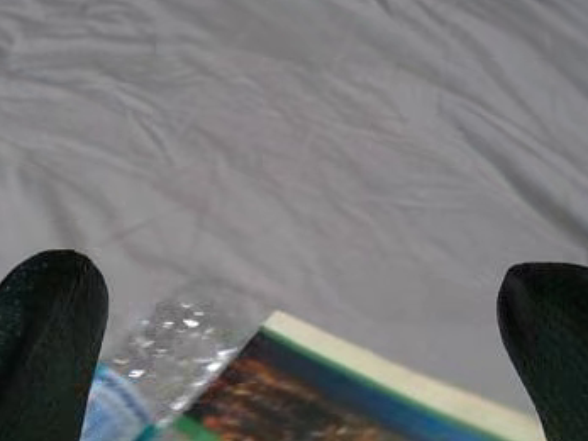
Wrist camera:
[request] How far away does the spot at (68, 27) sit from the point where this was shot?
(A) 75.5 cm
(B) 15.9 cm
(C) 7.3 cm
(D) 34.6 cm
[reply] (A)
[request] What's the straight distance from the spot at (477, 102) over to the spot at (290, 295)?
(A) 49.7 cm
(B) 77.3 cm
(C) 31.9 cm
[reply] (C)
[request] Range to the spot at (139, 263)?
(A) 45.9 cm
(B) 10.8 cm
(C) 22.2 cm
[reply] (A)
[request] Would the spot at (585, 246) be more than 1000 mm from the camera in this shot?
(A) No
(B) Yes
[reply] (A)
